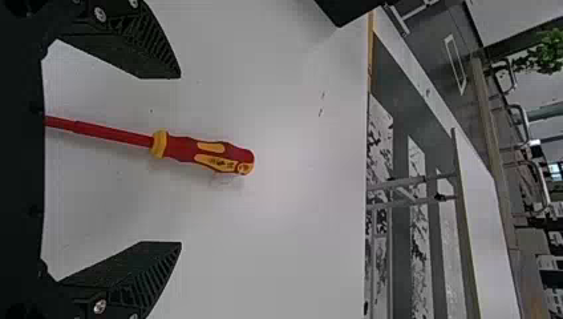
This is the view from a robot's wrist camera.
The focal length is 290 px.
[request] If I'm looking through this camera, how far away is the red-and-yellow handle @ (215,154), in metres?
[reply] 0.268
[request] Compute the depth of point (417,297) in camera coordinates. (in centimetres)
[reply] 222.0
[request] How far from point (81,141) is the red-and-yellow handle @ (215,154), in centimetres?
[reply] 10.4
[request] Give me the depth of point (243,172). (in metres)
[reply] 0.292
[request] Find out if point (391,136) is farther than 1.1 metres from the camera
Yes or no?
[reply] Yes.
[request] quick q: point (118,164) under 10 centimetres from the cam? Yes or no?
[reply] No.
